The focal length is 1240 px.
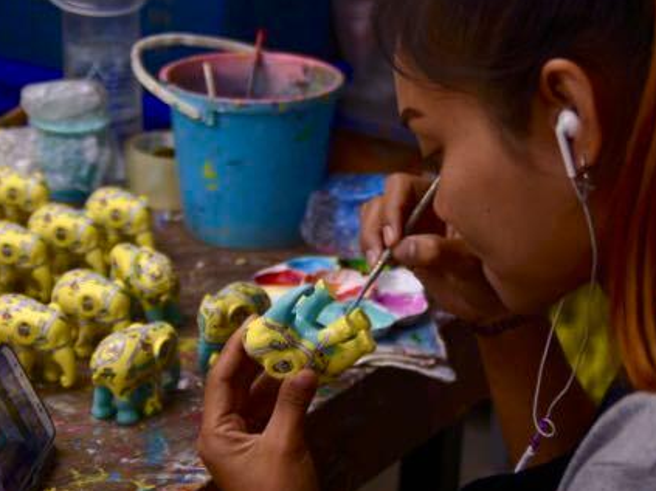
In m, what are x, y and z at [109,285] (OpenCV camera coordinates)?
(-0.24, 0.04, 1.38)

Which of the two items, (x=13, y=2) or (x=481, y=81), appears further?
(x=13, y=2)

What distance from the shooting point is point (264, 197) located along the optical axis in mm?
1741

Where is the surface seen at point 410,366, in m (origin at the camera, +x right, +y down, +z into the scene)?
(0.10, 0.14, 1.43)

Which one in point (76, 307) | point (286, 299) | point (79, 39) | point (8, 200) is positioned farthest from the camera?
point (79, 39)

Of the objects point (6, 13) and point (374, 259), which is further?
point (6, 13)

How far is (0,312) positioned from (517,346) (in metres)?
0.55

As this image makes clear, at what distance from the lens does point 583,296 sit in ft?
4.22

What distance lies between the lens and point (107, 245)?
1581 millimetres

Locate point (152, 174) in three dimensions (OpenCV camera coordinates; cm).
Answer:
(-26, -11, 188)

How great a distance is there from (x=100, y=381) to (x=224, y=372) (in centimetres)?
18

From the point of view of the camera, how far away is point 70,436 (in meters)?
1.27

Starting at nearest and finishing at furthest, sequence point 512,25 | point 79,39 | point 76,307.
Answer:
point 512,25
point 76,307
point 79,39

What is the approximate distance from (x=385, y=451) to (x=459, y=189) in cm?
62

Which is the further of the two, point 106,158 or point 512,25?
point 106,158

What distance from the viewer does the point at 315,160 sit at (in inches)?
69.4

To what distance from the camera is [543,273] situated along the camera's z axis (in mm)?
929

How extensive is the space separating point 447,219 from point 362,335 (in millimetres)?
272

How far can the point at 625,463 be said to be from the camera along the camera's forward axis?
2.69 ft

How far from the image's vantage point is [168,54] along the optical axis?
6.95ft

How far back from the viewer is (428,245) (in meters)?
1.21

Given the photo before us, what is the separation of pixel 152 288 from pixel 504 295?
1.89 feet

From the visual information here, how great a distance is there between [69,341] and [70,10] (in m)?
0.83
